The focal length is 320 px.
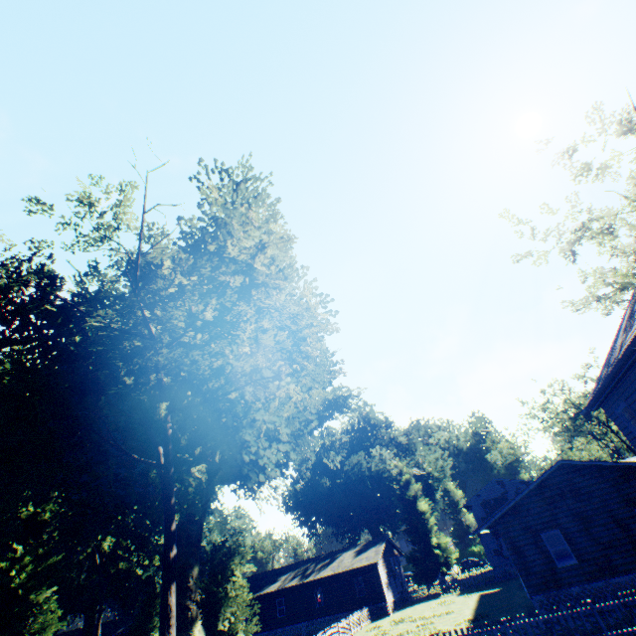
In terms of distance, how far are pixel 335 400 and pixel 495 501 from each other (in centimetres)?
2874

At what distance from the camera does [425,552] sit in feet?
133

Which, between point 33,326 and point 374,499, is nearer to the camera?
point 33,326

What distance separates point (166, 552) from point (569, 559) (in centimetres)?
3399

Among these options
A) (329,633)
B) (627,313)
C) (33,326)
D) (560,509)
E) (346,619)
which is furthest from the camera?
(346,619)

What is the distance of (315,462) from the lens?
5828 centimetres

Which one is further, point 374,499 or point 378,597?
point 374,499

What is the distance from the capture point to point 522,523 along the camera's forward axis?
19203 mm

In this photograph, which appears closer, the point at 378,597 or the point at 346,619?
the point at 346,619

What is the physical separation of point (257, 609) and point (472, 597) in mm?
21260

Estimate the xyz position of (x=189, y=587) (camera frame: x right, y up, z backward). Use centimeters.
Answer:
(-923, -1934, -2280)

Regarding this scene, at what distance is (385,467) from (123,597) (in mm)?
43111

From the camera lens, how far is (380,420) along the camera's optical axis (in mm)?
64562

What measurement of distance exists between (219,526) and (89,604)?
23846 mm

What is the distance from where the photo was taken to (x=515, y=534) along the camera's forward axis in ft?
62.6

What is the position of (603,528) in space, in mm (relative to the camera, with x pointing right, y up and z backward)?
(15863, -11670, -17656)

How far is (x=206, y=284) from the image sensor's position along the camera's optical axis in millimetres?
12922

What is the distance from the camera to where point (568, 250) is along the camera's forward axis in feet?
69.0

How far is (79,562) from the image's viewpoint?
45938 millimetres

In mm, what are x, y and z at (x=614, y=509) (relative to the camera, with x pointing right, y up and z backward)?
(16645, -10734, -17844)

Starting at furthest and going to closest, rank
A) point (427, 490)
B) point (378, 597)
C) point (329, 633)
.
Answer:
point (427, 490) → point (378, 597) → point (329, 633)

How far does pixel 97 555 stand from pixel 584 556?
55.7 meters

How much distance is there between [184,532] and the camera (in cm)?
2484
